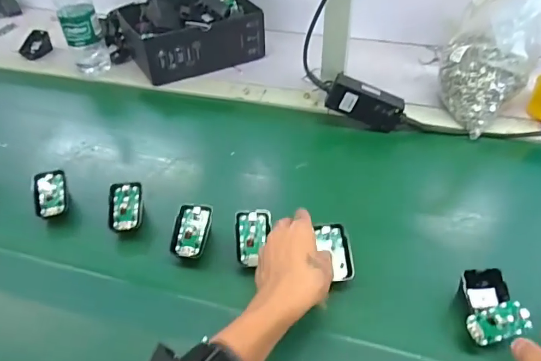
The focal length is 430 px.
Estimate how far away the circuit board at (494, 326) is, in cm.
43.6
